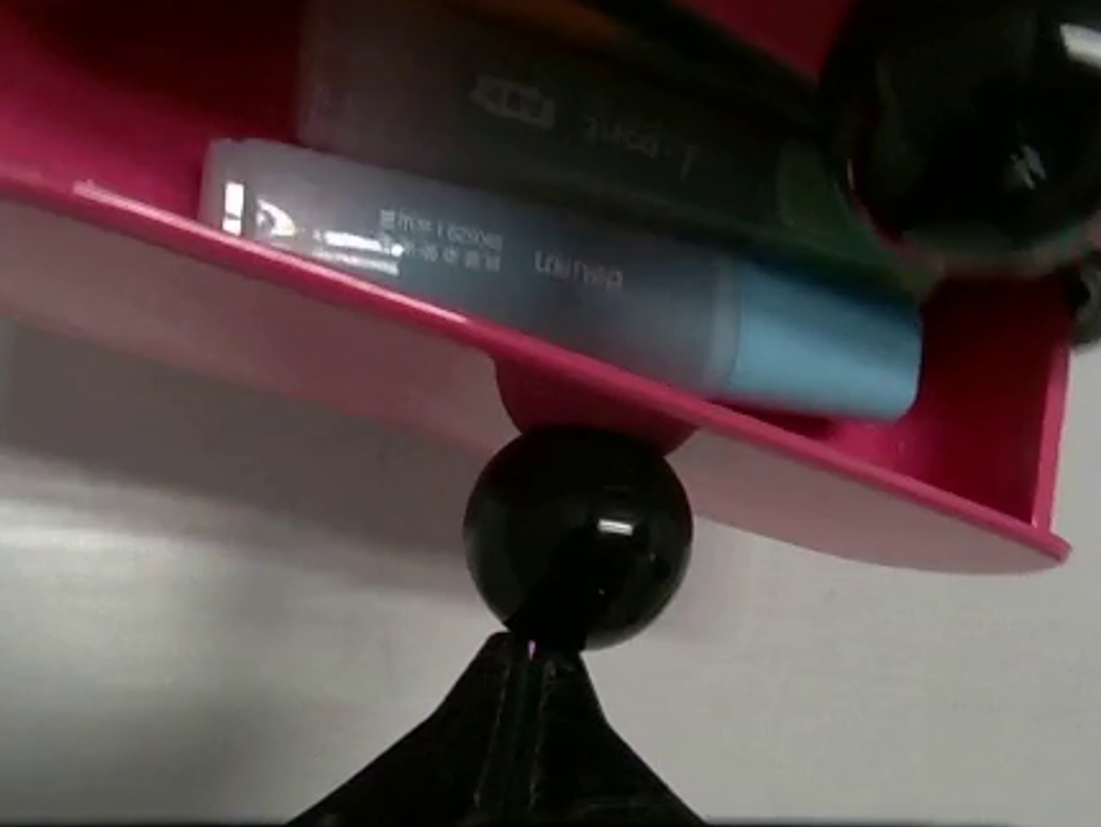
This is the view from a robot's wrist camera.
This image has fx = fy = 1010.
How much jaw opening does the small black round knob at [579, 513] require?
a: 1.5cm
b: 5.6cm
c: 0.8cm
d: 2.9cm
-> d: 2.9cm
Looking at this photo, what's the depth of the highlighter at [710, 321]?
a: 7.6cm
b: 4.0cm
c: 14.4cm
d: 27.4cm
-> c: 14.4cm
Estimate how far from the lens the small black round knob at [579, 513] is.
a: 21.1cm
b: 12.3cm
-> b: 12.3cm
